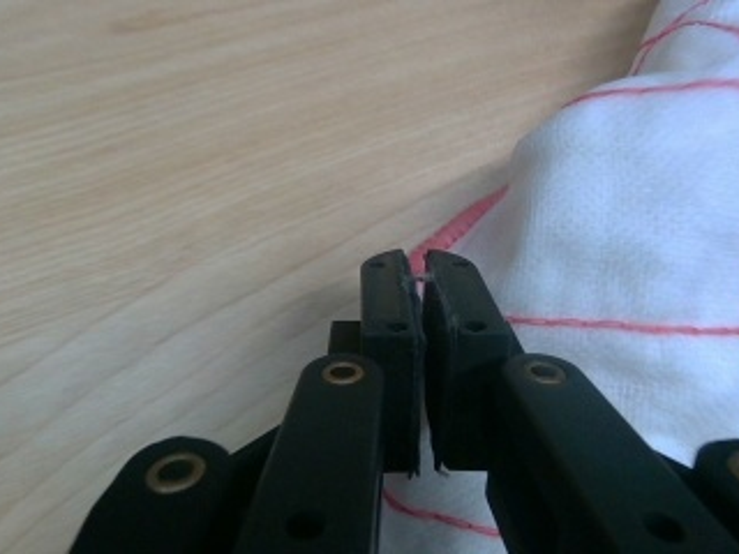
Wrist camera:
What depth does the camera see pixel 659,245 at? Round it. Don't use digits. five inches
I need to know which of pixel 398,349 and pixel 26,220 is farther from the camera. pixel 26,220
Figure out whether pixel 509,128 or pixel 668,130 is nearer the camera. pixel 668,130
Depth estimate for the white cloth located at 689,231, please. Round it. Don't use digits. five inches
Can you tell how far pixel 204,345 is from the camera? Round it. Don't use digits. five inches
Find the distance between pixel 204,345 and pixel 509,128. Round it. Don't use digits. four inches
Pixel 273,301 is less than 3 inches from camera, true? no
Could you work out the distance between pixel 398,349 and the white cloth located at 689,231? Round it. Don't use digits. four inches
